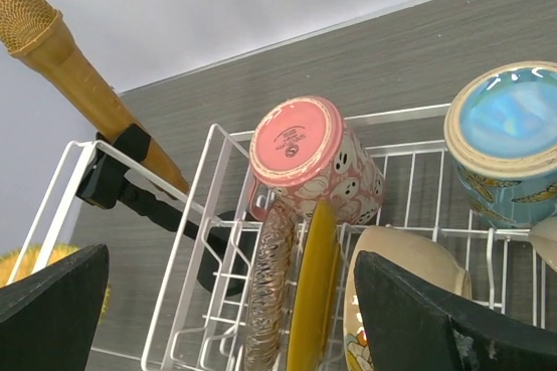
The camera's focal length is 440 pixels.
Sideways, where's the blue mug at 531,132 compared to the fingertips (mm)?
Answer: 178 mm right, approximately.
Sideways, where's the pink mug at 313,164 compared to the fingertips (mm)?
Answer: 61 mm right, approximately.
Sideways, where's the yellow plate at 318,270 compared to the fingertips (mm)?
Answer: 56 mm right, approximately.
How far away does the blue mug at 531,132 sit from the point where this was shot (mm)?
Answer: It's about 257 mm away.
Give the along-axis distance from the fingertip plane to the pink mug at 313,164. In mm, please.
Answer: About 159 mm along the axis.
find the forward offset of the yellow plate at 318,270 from the fingertips along the gripper's axis
In mm, please.
Answer: 69 mm in the pointing direction.
